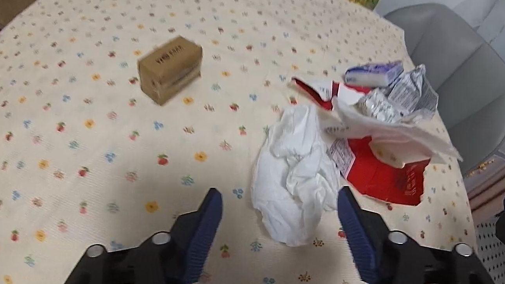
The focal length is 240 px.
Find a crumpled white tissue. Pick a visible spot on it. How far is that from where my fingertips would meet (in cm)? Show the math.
Where the fingertips would meet: at (277, 193), depth ≈ 13.1 cm
Crumpled white tissue: at (298, 174), depth ≈ 14.9 cm
Ahead = object depth − fingertip depth = 14.9 − 13.1 = 1.8 cm
Right of the fingertips ≈ 1.3 cm
Down from the fingertips ≈ -0.8 cm
Straight-line distance = √(ahead² + right² + down²) = √(1.8² + 1.3² + (-0.8)²) = 2.4 cm
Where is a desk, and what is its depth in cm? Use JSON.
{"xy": [83, 162], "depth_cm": 11.5}
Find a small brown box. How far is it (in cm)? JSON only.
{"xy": [170, 70], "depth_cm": 14.8}
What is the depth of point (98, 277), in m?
0.047
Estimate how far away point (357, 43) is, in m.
0.358
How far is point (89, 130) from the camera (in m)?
0.129
